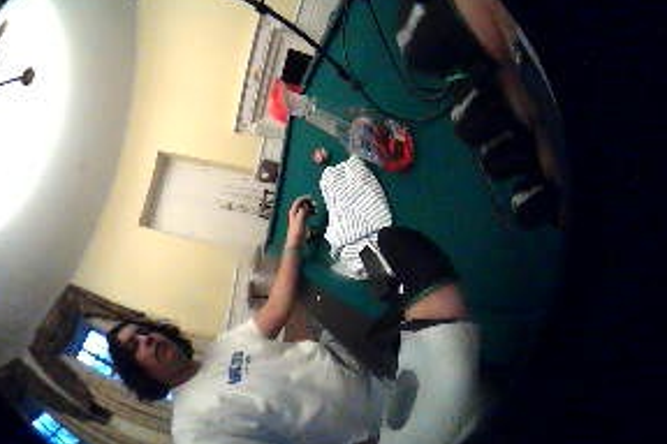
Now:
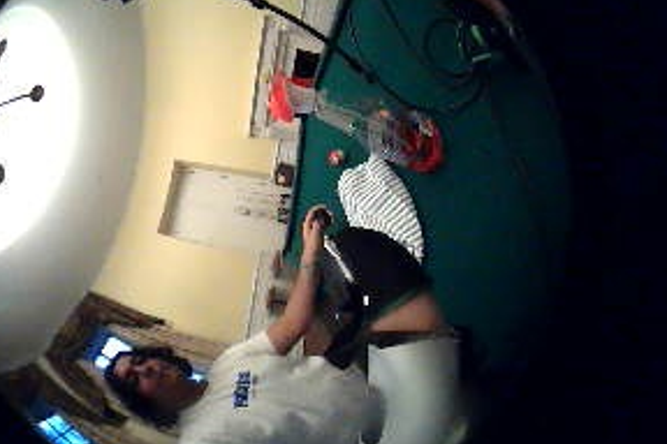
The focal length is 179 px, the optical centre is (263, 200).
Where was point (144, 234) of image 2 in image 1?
[126, 225]
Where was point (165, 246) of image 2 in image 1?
[146, 238]
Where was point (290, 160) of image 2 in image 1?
[274, 157]
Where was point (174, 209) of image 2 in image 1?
[157, 200]
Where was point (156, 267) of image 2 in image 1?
[136, 259]
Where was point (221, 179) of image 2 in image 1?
[204, 172]
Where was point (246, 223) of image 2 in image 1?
[228, 217]
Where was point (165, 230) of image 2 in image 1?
[147, 221]
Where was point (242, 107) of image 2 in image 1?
[229, 103]
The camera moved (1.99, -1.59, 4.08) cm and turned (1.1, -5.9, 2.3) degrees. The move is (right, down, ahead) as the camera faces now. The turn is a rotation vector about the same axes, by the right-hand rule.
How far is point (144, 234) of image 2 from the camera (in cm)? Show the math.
Match in image 1: (126, 225)
Lens distortion: too large to triangulate
Depth ~ 297.1 cm
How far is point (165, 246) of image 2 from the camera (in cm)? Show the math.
Match in image 1: (146, 238)
Lens distortion: too large to triangulate
Depth ~ 288.7 cm
